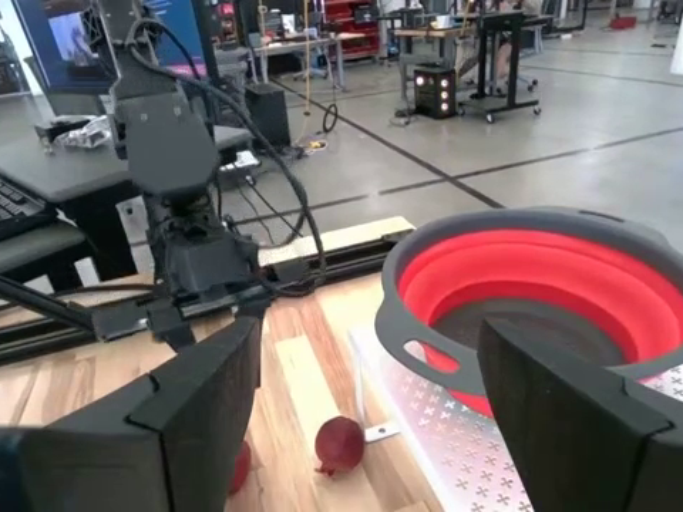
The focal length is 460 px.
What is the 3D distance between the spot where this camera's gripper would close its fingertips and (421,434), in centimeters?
22.2

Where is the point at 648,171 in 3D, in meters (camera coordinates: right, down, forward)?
(2.103, -0.581, 3.209)

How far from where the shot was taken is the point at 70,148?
1060mm

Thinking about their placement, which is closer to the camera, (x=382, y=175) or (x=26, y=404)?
(x=26, y=404)

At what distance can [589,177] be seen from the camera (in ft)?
10.490

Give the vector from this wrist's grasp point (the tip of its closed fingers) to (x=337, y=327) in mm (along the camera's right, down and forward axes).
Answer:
(-12, 80, 526)

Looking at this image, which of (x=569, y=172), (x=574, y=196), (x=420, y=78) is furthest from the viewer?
(x=420, y=78)

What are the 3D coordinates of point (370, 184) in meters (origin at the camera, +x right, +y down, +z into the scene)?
(0.214, -0.536, 3.446)

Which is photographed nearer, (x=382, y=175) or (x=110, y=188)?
(x=110, y=188)

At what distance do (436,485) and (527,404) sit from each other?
0.725ft

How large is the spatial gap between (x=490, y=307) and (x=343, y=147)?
4.059 meters

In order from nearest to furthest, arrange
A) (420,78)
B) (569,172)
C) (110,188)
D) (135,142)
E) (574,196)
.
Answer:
1. (135,142)
2. (110,188)
3. (574,196)
4. (569,172)
5. (420,78)

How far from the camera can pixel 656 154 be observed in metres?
3.456

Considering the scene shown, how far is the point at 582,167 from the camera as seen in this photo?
3363 millimetres

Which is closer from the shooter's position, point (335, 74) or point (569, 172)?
point (569, 172)

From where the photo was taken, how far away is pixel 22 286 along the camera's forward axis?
1.950 feet

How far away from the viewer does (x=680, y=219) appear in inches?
101.57

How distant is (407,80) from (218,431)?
19.122ft

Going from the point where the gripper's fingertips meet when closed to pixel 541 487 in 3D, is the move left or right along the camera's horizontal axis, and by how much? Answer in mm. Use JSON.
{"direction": "right", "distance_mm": 28}

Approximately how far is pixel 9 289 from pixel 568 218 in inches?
25.73

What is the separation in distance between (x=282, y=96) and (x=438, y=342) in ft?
13.284

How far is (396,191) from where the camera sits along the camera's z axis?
10.687 feet

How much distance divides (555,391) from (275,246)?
0.775 m

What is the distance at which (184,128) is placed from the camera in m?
0.334

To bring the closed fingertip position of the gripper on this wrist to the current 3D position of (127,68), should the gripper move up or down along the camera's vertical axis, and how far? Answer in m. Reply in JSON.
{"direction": "up", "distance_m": 0.173}

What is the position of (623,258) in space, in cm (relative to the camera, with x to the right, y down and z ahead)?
(20.9, 0.2, 34.7)

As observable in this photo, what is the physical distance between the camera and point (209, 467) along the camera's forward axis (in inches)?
2.94
